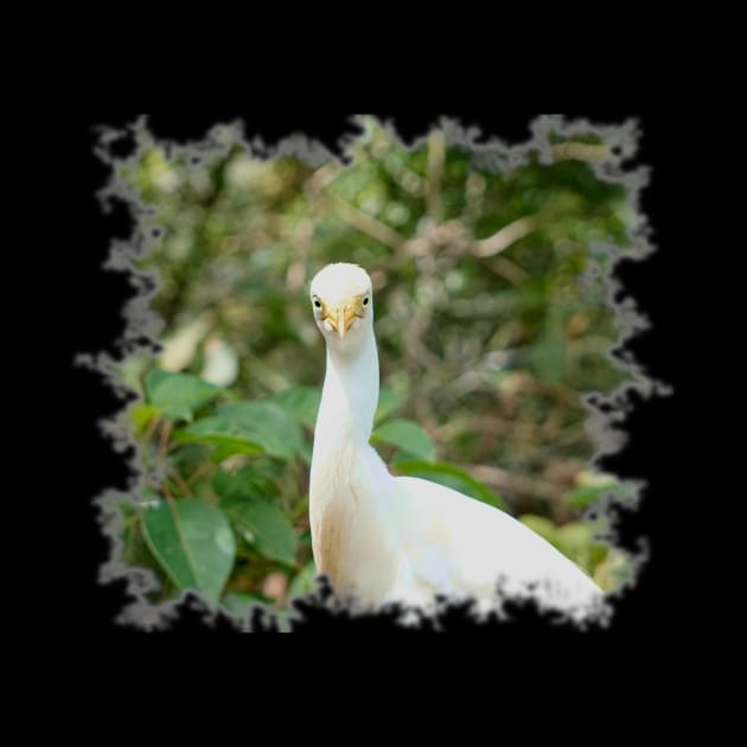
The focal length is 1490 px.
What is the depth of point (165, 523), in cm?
115.6
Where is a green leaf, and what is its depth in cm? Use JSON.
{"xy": [248, 431], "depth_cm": 122.6}
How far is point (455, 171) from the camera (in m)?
1.810
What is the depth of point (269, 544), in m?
1.226
